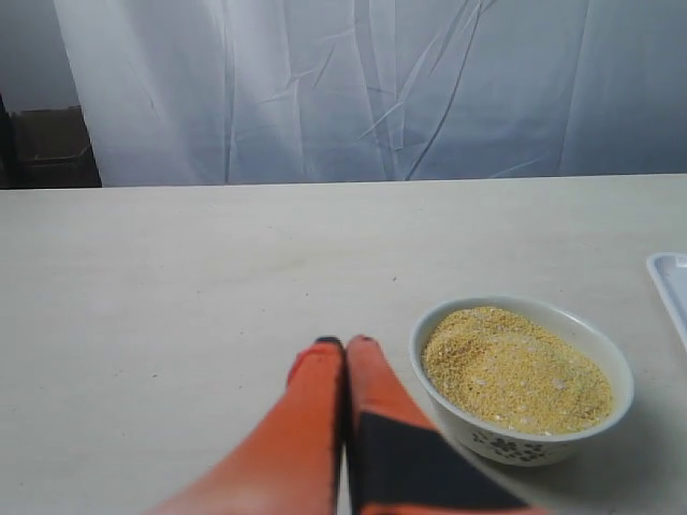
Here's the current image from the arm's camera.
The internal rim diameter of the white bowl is 12 cm.
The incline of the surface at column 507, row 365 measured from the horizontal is 16 deg.
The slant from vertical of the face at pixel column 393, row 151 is 3 deg.
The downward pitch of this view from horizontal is 32 deg.
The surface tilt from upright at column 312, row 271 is 90 deg.
